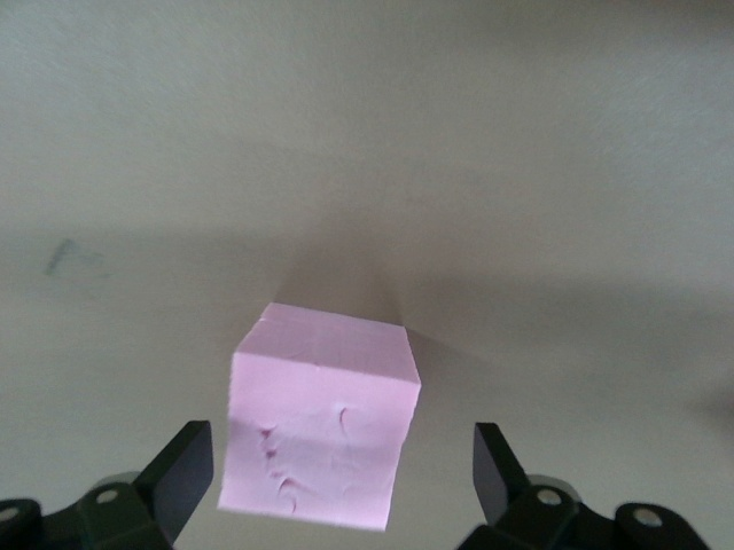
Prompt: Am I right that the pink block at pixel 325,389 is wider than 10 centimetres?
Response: Nope.

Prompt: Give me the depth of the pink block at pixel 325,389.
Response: About 14.3 centimetres.

